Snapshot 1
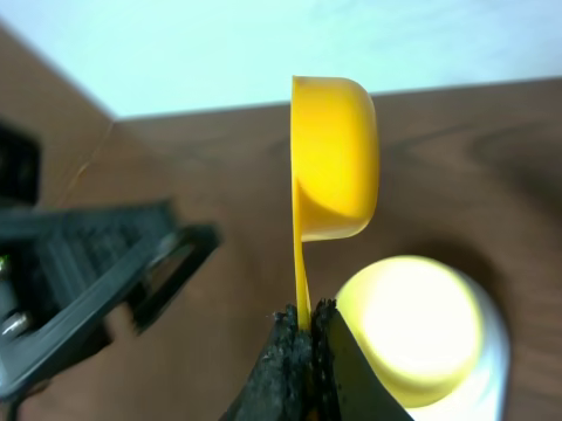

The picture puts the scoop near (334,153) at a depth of 10.8 centimetres.
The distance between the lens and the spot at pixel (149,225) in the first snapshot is 14.9 centimetres.
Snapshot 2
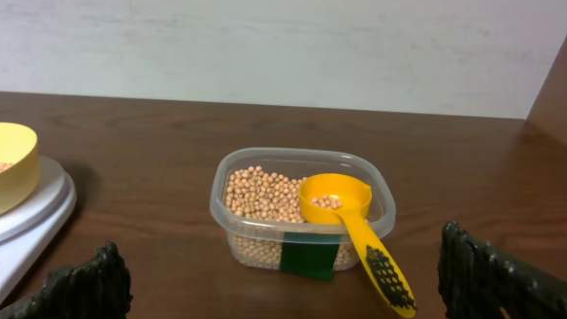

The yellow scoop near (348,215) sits 24.9 centimetres from the camera.
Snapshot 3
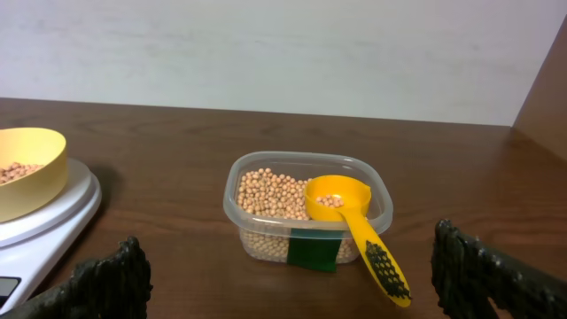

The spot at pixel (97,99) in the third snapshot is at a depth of 59.5 centimetres.
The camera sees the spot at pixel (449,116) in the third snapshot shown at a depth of 63.5 centimetres.
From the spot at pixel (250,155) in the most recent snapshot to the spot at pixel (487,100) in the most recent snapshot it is 57.8 centimetres.
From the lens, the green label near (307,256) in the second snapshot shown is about 26.7 centimetres away.
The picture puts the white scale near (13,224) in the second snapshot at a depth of 26.4 centimetres.
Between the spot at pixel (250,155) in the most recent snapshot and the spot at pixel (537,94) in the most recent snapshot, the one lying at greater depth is the spot at pixel (537,94) in the most recent snapshot.
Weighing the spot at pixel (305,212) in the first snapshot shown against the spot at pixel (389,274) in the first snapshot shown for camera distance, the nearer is the spot at pixel (305,212) in the first snapshot shown.
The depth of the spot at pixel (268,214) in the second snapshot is 28.4 centimetres.
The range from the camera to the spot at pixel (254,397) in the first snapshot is 6.3 centimetres.
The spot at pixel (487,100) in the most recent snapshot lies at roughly 61.7 centimetres from the camera.
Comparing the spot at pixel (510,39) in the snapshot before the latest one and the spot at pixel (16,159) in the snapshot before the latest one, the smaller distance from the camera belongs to the spot at pixel (16,159) in the snapshot before the latest one.
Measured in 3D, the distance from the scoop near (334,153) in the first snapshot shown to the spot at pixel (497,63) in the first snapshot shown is 44.1 centimetres.
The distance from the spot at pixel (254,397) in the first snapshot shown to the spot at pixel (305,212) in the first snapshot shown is 5.5 centimetres.
